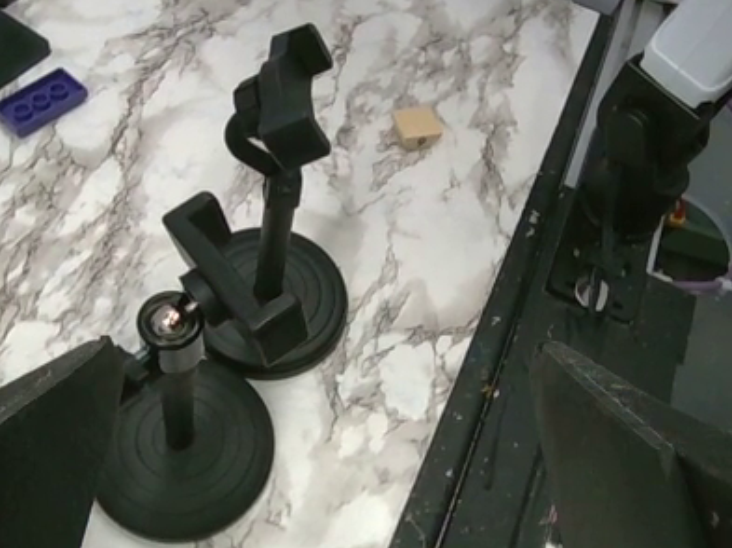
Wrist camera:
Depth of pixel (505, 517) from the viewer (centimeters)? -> 46.2 cm.
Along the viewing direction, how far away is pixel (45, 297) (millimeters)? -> 480 mm.
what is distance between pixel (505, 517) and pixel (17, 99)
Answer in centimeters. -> 46.1 cm.
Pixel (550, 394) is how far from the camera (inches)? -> 5.4 in.
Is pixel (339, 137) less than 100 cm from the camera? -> Yes.
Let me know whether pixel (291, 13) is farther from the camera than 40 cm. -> Yes.
